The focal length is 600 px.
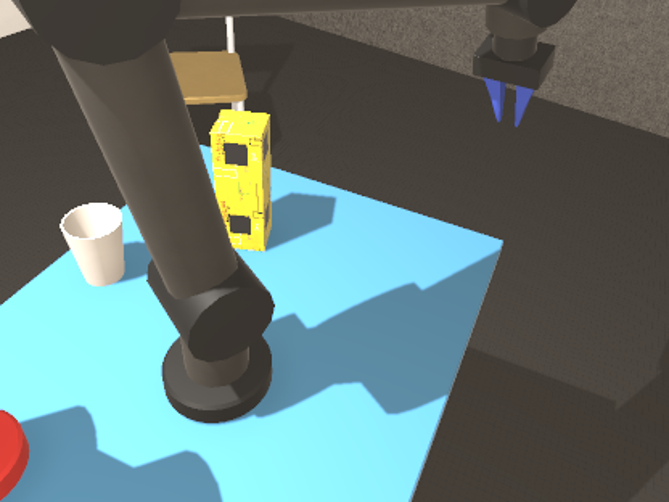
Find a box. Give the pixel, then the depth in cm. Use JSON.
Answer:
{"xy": [243, 176], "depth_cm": 88.1}

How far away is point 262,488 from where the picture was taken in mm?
697

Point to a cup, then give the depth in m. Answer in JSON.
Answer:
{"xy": [97, 251], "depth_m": 0.852}

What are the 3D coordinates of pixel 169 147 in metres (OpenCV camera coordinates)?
(-0.137, -0.087, 0.501)

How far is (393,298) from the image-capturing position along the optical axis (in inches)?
36.11

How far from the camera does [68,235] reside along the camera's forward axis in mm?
834

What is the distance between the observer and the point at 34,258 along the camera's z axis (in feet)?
7.37

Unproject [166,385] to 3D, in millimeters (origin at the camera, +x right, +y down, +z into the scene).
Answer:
(-202, 160, 751)

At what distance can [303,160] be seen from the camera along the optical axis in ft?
9.20

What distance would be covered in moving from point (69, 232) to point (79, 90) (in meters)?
0.47

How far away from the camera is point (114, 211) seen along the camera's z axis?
884mm

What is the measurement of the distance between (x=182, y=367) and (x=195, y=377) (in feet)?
0.11

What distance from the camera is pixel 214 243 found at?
0.60m

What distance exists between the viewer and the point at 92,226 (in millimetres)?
904
